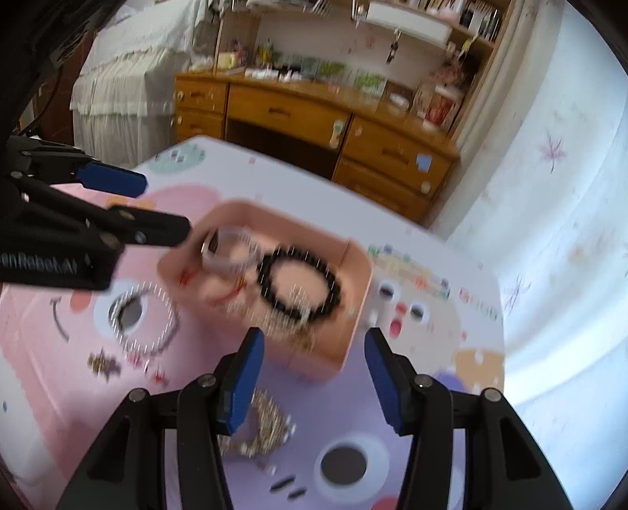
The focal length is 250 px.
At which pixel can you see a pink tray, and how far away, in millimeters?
(309, 364), 168 millimeters

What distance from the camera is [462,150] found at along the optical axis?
24.59 inches

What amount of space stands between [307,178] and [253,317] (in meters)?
0.27

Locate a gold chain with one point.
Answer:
(265,426)

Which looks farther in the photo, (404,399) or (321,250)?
(321,250)

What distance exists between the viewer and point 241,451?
0.450 feet

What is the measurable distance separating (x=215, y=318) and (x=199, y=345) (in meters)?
0.04

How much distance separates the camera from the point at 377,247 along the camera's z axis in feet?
1.07

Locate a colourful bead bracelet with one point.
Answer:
(410, 269)

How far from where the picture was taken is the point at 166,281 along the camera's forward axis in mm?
176

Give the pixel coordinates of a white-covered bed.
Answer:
[124,92]

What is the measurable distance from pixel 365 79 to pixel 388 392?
4.294ft

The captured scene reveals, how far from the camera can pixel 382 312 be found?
0.26m

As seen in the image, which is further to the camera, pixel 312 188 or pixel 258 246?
pixel 312 188

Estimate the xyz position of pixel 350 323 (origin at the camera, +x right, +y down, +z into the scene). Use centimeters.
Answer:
(3.1, 5.9, 20.5)

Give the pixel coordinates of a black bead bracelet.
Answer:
(299,287)

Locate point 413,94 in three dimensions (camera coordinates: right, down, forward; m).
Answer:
(0.465, -0.770, 0.917)

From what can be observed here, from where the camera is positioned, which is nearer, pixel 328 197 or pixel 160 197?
pixel 160 197

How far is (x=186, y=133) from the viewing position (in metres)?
0.95

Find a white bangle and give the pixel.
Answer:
(229,249)

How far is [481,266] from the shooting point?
36.9 centimetres

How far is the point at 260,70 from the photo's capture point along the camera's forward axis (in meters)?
0.73

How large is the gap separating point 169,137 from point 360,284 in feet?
4.28
